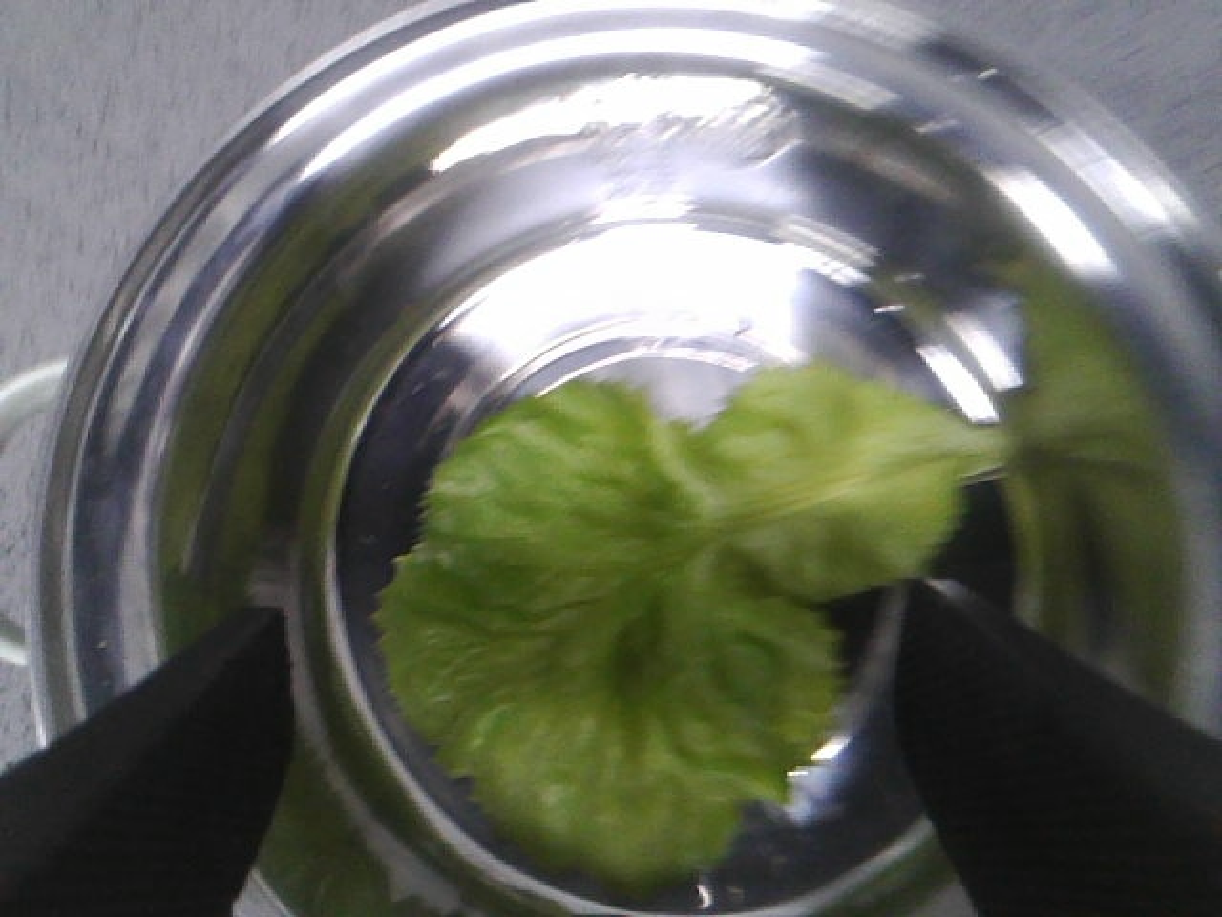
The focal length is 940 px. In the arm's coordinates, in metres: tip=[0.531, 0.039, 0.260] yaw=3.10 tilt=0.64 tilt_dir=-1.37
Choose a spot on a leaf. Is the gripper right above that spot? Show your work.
Leaf: at (608, 644)
Where the gripper would land: (662, 651)
Gap right in the image ≈ -0.014 m
Gap up in the image ≈ 0.001 m
Image right, in the arm's axes = (cos(yaw), sin(yaw)) = (cos(3.10), sin(3.10)) = (-0.999, 0.042)
Image up, in the arm's axes = (-sin(yaw), cos(yaw)) = (-0.042, -0.999)
Move = gap right × image right + gap up × image up = -0.014 × (-0.999, 0.042) + 0.001 × (-0.042, -0.999) = (0.014, -0.002) m
Target = tip + move = (0.531, 0.039) + (0.014, -0.002) = (0.545, 0.037) m
Length of the move = √(0.014² + (-0.002)²) = 0.014 m
Lined up (within 0.02 m)? 0.014 < 0.02, so yes
